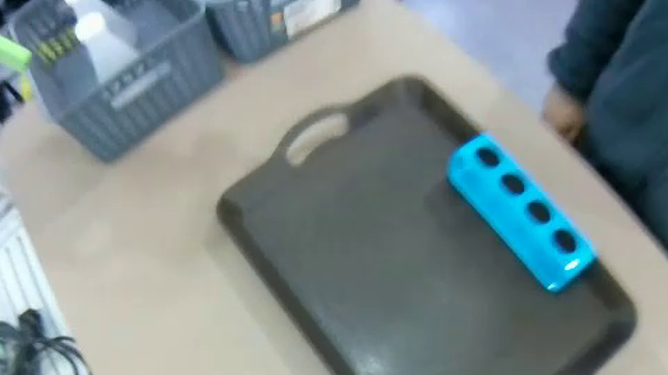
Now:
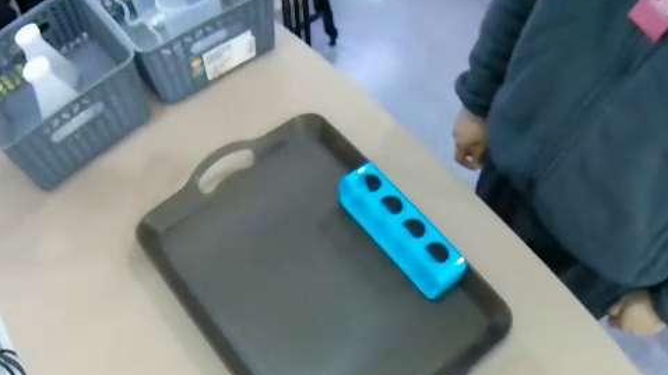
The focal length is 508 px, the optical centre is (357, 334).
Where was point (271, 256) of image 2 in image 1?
[373, 238]
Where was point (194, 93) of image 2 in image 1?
[273, 51]
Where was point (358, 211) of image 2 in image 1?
[470, 190]
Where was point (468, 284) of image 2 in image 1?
[593, 277]
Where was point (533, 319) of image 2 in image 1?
[654, 316]
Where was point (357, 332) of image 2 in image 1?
[471, 327]
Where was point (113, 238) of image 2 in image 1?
[187, 215]
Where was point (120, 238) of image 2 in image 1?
[196, 215]
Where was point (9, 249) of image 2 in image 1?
[65, 228]
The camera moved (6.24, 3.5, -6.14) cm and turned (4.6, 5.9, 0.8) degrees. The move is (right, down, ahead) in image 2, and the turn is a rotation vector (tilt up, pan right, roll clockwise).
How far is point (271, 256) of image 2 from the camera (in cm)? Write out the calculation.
In image 1: (373, 238)
Lens distortion: small
Without the rotation = (373, 238) rotated by (-4.6, -5.9, -0.8) degrees = (320, 280)
Disparity in x = 320 - 271 = 49 px
Pixels from centre = 320 - 357 = -37 px
Depth = (focal length * move right - pixels from centre * move ahead) / disparity = (508 * 6.24 - (-37) * (-6.14)) / 49 = (3169.92 - 227.18) / 49 = 2942.74 / 49 = 60.1 cm
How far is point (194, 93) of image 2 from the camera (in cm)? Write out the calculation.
In image 1: (273, 51)
Lens distortion: too large to triangulate
Depth: about 67.8 cm
